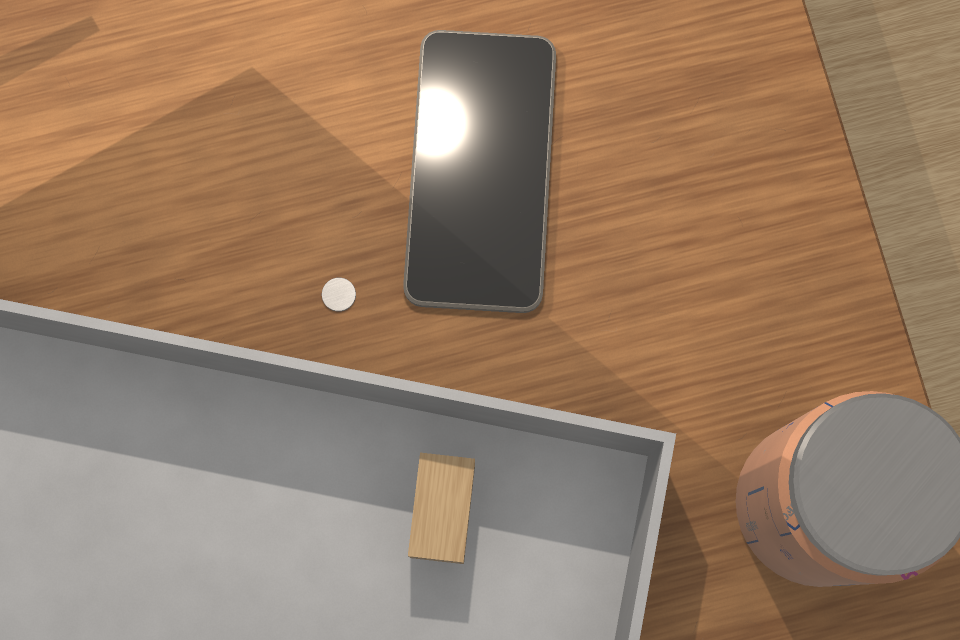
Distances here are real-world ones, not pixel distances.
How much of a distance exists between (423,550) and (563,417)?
0.327ft

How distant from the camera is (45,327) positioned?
796 millimetres

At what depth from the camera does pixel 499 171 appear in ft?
2.771

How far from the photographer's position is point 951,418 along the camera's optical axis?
163.1 cm

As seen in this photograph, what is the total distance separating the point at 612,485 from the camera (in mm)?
820

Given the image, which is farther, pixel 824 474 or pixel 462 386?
pixel 462 386

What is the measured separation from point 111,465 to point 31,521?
0.050 m

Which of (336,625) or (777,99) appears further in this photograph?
(777,99)

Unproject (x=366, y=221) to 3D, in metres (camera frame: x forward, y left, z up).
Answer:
(0.848, 0.061, 0.053)

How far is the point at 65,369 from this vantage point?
0.830 meters

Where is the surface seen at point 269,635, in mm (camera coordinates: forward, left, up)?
(805, 108, -162)

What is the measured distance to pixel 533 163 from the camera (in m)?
0.845

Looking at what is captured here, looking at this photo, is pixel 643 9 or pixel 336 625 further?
pixel 643 9

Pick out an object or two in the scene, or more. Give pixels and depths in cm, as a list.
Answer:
- block (441, 508): 78.3 cm
- jar (853, 492): 68.0 cm

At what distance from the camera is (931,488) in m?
0.681

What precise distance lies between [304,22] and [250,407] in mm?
216

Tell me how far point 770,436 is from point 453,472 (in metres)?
0.162

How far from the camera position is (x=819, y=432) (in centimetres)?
68.5
